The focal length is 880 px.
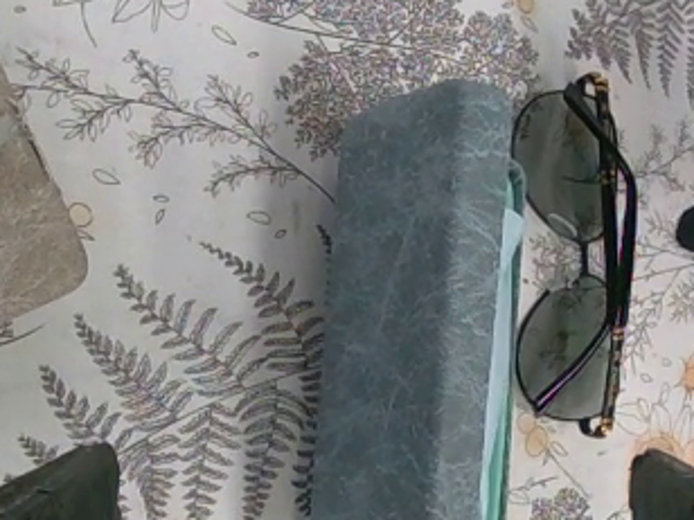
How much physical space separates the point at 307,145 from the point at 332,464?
4.34 inches

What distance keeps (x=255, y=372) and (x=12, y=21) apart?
5.01 inches

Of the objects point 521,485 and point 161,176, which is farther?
point 521,485

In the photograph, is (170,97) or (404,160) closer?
(404,160)

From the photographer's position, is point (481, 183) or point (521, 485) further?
point (521, 485)

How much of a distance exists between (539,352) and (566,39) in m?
0.132

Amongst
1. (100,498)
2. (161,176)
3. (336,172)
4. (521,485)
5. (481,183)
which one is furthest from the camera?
(521,485)

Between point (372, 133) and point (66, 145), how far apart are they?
3.58 inches

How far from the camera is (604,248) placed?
1.175 ft

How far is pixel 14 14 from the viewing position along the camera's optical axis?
26.2cm

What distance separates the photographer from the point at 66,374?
26.0 cm

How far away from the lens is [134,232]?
27.4 cm

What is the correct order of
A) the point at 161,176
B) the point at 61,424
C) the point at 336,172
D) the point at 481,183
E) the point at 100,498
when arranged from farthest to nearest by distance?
the point at 336,172
the point at 161,176
the point at 61,424
the point at 481,183
the point at 100,498

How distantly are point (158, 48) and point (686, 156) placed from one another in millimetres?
253

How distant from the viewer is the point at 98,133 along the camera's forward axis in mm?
271

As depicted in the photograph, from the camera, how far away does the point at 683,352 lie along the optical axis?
404 mm

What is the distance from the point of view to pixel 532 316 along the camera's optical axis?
1.169 feet

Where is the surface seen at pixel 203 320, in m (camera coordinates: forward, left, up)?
(0.283, 0.046, -0.020)

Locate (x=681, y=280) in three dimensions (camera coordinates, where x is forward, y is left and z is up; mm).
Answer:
(405, -156, -10)

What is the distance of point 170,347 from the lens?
0.910 feet

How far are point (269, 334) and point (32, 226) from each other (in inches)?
3.69

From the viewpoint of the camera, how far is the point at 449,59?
0.342m

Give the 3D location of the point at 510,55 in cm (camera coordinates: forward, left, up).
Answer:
(35.9, -6.6, 8.1)
